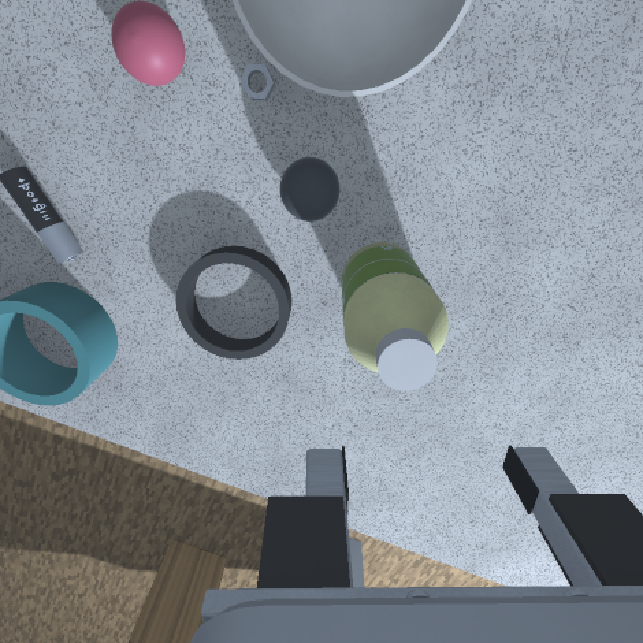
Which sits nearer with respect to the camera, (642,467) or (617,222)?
(617,222)

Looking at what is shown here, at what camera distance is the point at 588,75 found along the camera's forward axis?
0.926ft

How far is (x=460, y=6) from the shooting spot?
9.14 inches

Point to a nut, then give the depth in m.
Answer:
[248, 77], 0.281 m

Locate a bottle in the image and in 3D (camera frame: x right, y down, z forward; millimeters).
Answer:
[391,316], at (38, -2, 220)

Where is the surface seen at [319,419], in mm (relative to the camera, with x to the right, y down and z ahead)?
(-2, 98, 397)

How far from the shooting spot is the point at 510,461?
0.138m

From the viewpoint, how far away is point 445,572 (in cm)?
139.3

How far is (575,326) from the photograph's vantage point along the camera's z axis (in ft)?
1.150

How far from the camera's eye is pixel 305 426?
0.400m

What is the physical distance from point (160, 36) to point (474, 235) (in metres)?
0.249

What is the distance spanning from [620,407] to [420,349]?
30.1 centimetres

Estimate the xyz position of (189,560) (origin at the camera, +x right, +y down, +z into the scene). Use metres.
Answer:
(-0.453, 0.819, 1.331)

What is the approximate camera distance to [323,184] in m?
0.275

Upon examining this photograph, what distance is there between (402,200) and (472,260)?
76 millimetres

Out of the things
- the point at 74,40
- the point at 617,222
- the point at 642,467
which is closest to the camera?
the point at 74,40

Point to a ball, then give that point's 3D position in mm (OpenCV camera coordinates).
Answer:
(309, 189), at (-8, -87, 274)

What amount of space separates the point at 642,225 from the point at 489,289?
11.8cm

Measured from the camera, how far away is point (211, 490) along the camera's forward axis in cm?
127.5

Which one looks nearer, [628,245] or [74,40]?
[74,40]

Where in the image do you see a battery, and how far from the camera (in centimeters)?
[40,214], 30.9 centimeters
